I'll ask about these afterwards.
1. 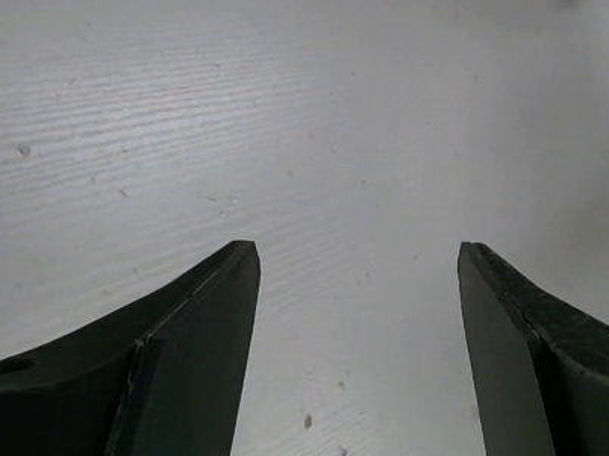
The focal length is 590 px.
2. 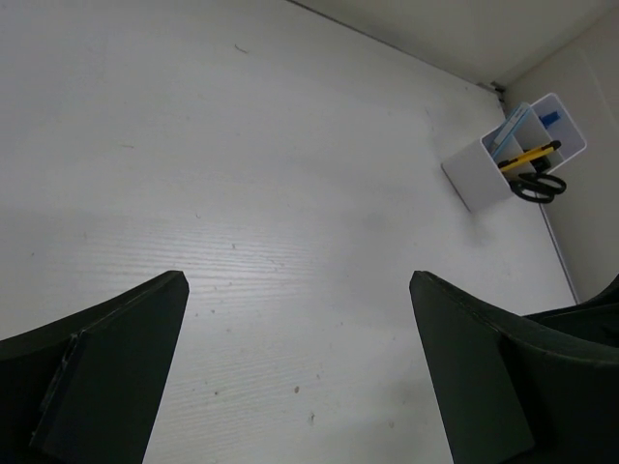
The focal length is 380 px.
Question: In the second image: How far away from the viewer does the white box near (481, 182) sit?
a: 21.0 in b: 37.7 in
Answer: a: 21.0 in

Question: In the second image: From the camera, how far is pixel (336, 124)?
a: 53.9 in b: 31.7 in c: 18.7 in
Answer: c: 18.7 in

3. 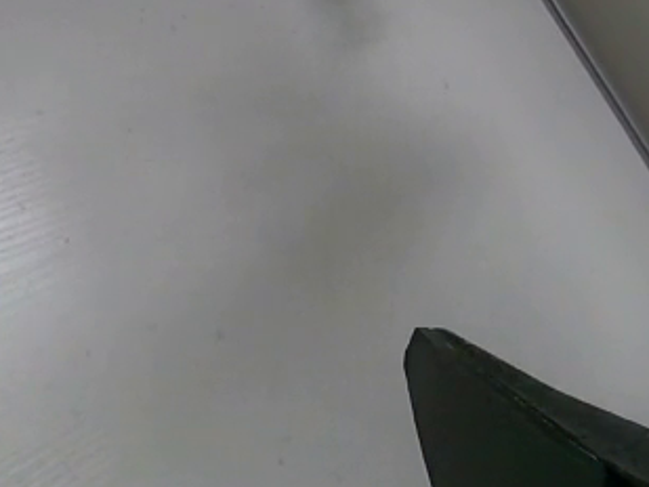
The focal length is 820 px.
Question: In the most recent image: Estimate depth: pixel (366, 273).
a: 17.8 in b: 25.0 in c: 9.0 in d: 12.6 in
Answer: a: 17.8 in

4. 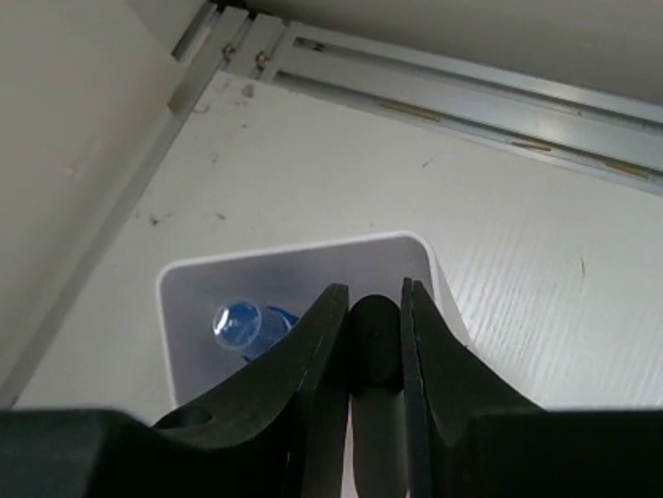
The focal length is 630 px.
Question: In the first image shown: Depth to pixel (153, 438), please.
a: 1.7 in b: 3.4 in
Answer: b: 3.4 in

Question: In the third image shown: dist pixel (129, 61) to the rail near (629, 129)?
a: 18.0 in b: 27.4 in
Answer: a: 18.0 in

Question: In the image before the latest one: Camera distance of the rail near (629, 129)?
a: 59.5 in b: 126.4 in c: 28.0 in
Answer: c: 28.0 in

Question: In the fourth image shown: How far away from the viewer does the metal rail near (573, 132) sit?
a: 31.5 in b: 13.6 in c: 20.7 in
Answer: b: 13.6 in

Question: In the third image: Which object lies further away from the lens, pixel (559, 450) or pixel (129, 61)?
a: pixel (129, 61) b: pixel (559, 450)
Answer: a: pixel (129, 61)

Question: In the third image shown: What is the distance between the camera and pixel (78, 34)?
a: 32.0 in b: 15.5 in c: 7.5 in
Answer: b: 15.5 in

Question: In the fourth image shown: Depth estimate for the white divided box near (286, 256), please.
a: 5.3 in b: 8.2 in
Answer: b: 8.2 in

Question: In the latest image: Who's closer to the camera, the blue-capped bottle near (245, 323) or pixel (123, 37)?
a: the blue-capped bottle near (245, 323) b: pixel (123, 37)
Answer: a: the blue-capped bottle near (245, 323)

